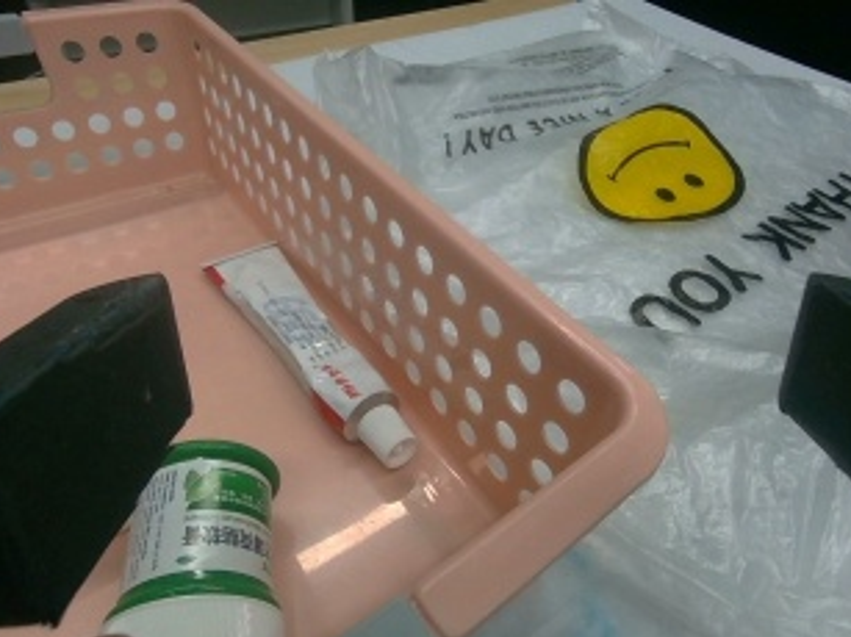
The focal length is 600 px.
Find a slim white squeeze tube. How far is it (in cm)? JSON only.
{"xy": [256, 278], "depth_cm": 24.7}
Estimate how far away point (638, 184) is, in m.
0.341
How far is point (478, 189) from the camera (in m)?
0.323
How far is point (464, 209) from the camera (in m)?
0.309
